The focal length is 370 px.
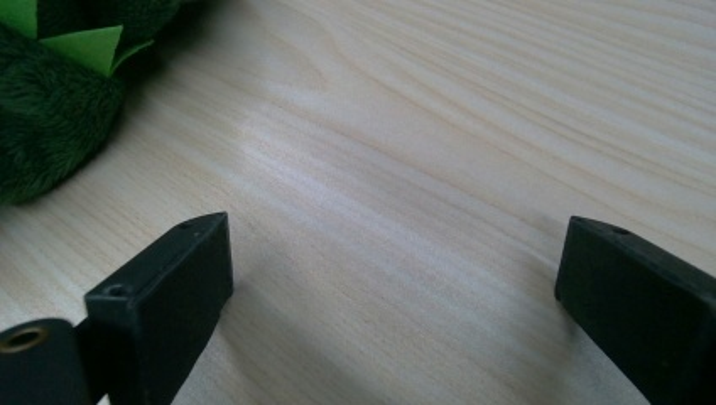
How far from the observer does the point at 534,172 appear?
0.117 metres

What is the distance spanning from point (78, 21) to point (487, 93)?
0.137 meters

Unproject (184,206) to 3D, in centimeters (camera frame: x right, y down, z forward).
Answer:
(-5.3, 0.1, 11.2)

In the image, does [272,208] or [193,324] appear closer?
[193,324]

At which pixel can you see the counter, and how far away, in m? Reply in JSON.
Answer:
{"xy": [439, 144], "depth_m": 0.123}

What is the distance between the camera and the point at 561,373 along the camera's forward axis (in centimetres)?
9.0

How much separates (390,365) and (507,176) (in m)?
0.068

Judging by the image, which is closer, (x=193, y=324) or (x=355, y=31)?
(x=193, y=324)

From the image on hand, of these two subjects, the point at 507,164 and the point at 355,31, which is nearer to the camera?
the point at 507,164

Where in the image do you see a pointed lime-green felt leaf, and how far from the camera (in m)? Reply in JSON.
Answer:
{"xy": [93, 46], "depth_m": 0.108}

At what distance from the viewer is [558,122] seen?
5.01 inches

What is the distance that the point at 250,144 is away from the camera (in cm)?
12.3

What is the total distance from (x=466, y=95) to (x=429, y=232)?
5.7 centimetres

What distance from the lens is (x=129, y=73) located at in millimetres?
139

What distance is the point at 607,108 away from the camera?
0.130 meters

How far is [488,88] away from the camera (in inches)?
5.30

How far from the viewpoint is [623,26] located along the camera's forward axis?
151mm

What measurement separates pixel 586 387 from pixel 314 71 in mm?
129

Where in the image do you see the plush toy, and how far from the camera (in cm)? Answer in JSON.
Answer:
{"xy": [46, 127], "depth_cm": 10.5}

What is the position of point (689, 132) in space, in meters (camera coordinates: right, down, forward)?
(0.114, -0.024, 0.125)
